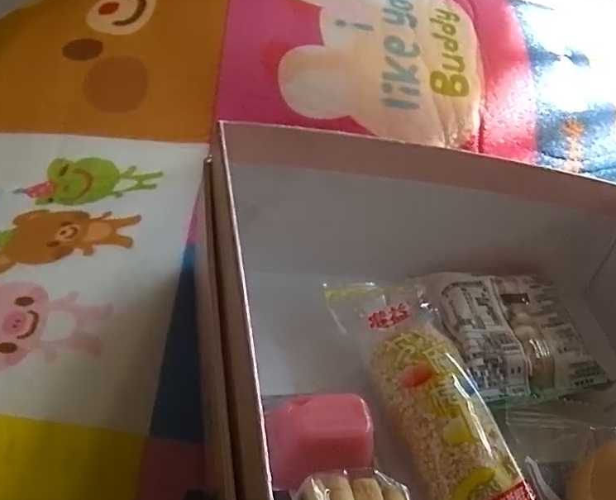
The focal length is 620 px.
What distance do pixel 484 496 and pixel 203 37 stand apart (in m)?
0.292

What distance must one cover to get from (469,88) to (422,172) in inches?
6.73

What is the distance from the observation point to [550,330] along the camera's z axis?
238 mm

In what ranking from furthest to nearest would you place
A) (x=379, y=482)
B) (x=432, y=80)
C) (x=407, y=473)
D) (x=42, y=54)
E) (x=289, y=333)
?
(x=432, y=80), (x=42, y=54), (x=289, y=333), (x=407, y=473), (x=379, y=482)

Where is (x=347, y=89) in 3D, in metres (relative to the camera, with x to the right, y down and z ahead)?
(0.025, -0.095, 0.359)

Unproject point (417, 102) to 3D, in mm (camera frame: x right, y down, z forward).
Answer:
(67, -90, 365)

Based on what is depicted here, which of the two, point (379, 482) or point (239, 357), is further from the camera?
point (379, 482)

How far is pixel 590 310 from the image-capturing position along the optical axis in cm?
26.7

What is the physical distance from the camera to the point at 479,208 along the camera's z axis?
24.4 centimetres

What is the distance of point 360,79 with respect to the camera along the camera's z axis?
36.1 centimetres

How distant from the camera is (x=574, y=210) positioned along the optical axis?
25.2 centimetres

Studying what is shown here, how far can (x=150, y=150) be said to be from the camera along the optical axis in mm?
324

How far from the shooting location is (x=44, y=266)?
23.7cm

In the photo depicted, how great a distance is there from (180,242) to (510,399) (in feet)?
0.484

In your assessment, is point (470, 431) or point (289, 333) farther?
point (289, 333)

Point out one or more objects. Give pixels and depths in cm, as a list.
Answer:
- long cereal bar [449, 423]: 18.6 cm
- pink block [321, 427]: 17.5 cm

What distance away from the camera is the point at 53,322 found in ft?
0.695

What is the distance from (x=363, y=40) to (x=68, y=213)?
0.679 ft
